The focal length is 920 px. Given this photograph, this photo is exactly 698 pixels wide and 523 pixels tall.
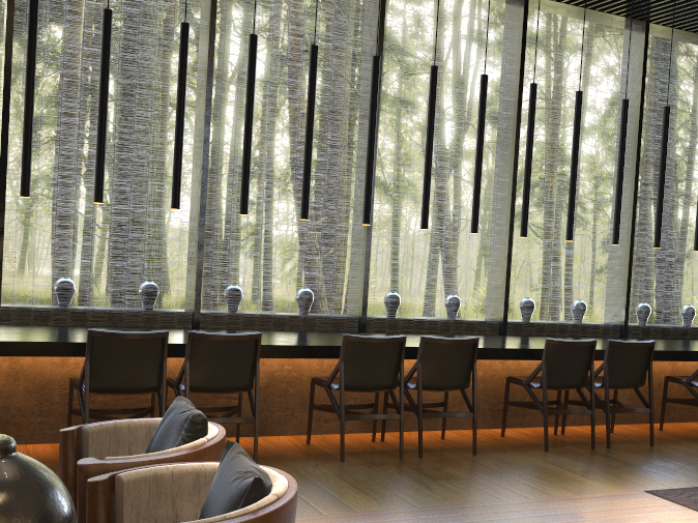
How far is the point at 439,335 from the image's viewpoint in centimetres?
791

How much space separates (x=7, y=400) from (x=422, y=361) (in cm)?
269

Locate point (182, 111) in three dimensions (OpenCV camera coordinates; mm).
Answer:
(-1120, -1015, 6362)

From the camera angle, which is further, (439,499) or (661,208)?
(661,208)

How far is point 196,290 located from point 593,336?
4169mm

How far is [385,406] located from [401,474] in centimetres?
102

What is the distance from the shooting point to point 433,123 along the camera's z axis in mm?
7102

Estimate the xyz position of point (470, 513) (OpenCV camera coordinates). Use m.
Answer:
(0.65, 1.35, 4.85)

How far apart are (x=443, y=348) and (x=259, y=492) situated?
359cm

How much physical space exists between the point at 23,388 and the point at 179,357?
1.00m

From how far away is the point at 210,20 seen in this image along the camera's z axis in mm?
7617

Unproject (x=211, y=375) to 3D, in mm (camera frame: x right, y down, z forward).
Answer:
(-842, 705, 5711)

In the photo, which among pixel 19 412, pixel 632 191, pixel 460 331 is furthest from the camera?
pixel 632 191

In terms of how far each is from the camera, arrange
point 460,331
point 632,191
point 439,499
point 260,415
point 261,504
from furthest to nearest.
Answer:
point 632,191
point 460,331
point 260,415
point 439,499
point 261,504

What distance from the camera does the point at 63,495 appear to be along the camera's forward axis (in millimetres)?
1593

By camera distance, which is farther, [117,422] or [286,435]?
[286,435]

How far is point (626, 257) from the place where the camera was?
30.9ft

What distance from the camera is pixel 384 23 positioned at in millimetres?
8211

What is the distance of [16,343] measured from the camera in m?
5.66

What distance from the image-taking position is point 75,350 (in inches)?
228

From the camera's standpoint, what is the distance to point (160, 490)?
10.4ft

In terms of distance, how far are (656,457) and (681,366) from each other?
6.04 feet

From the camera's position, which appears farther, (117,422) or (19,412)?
(19,412)
